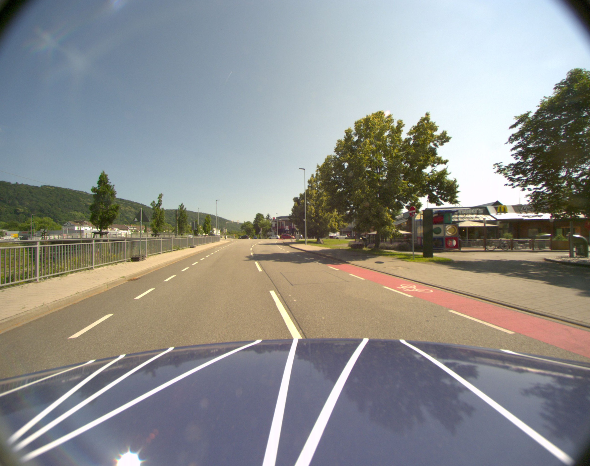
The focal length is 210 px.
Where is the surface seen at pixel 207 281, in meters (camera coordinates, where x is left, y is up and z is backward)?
(3.21, -1.66, -7.48)

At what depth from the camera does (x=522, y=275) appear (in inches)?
324

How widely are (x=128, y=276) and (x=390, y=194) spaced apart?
14.5 m

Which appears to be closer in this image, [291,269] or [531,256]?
[291,269]

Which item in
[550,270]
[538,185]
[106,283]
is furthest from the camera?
[538,185]

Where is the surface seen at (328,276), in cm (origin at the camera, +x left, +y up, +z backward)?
(-128, -164, -822)

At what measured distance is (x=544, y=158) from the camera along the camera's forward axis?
9549 mm

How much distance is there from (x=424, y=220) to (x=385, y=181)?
3306 mm

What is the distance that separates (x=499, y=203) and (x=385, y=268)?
30.2 meters

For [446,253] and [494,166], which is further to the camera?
[446,253]

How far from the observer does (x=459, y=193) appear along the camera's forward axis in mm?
12961

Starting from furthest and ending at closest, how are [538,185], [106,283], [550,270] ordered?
1. [538,185]
2. [550,270]
3. [106,283]

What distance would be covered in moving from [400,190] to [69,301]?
17178 millimetres

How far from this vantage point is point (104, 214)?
39.7ft

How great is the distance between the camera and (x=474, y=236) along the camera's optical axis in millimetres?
29691

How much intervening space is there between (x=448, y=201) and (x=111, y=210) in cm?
2099

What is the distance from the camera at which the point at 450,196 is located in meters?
13.3

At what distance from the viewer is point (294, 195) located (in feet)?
117

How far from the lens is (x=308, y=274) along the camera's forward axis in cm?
856

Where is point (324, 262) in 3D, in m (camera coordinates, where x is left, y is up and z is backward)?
(-1.68, -1.62, -12.26)

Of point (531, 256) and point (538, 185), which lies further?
point (531, 256)

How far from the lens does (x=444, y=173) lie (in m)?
13.6

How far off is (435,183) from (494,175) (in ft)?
9.73
